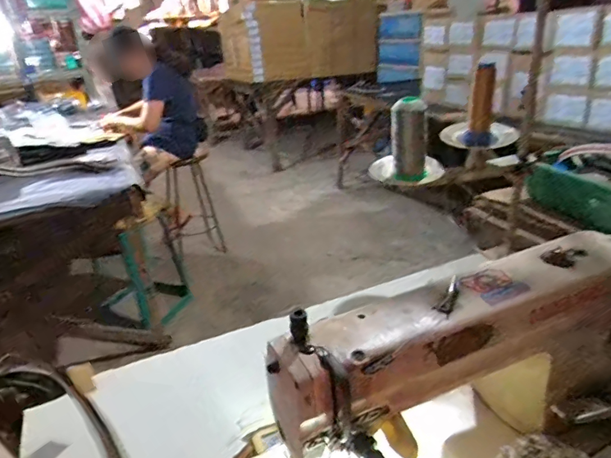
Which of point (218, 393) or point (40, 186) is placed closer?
point (218, 393)

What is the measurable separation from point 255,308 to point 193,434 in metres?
1.620

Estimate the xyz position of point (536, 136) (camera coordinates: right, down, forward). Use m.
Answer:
(0.920, -0.370, 1.767)

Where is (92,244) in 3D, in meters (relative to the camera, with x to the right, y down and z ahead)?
(-0.926, 0.067, 1.934)

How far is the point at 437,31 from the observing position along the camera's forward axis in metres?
2.545

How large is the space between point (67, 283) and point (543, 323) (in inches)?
77.36

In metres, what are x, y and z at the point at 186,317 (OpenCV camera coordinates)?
(-0.557, 0.415, 2.083)

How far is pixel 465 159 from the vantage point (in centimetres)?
78.5

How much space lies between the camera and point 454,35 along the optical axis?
2439mm

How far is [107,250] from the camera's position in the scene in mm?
1954

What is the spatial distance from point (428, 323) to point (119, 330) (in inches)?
74.08

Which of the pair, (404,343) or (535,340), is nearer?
(404,343)

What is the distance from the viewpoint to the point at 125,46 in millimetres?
2197

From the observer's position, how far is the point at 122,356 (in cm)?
197.7

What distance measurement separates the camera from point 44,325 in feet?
6.200

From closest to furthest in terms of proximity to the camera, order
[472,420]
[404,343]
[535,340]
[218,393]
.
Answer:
[404,343] → [535,340] → [472,420] → [218,393]

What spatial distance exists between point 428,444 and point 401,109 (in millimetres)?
495

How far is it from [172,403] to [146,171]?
6.411 ft

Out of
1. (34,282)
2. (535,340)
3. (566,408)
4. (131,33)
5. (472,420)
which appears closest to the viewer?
(535,340)

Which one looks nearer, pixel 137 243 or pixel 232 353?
pixel 232 353

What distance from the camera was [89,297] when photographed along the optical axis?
1955mm

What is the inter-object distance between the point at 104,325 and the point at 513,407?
1.850 metres

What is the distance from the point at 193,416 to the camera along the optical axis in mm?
599
